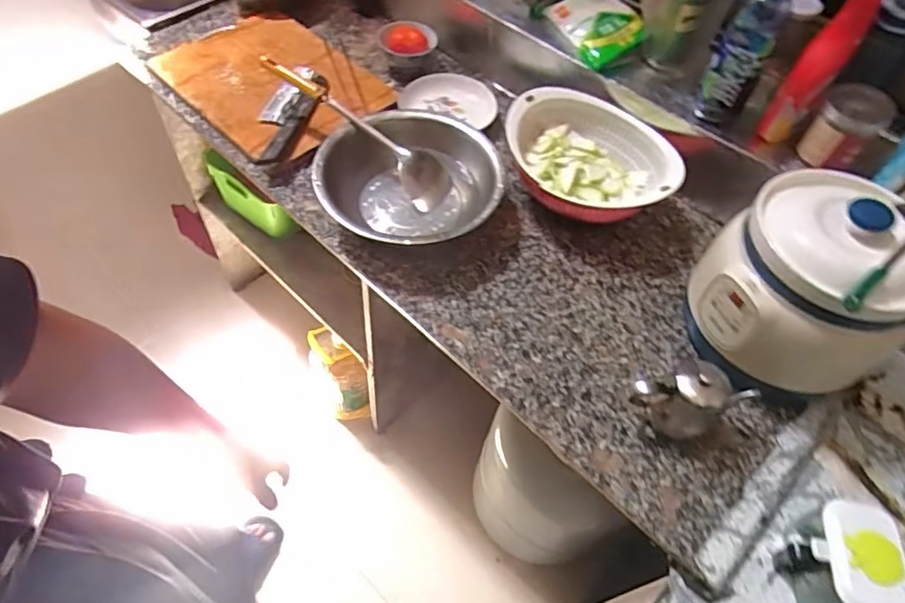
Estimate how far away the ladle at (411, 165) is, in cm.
90.6
